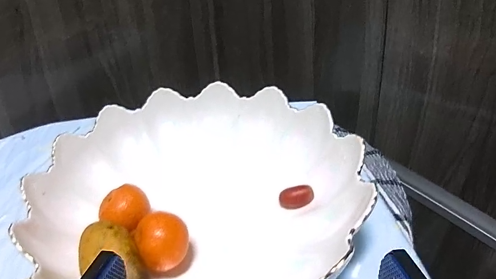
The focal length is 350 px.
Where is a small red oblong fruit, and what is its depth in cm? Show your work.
Pixel: (298, 196)
Edges: (279, 201), (313, 193)
Size in pixels = √((313 - 279)² + (201 - 193)²) = 35 px
Real size ≈ 3.1 cm
Depth = focal length · real size / size in pixels = 350 · 3.1 / 35 = 31.0 cm
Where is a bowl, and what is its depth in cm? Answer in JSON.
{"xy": [213, 157], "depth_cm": 37.1}
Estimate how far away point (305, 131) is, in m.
0.332
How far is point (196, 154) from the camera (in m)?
0.375
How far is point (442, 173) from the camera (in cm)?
37.8
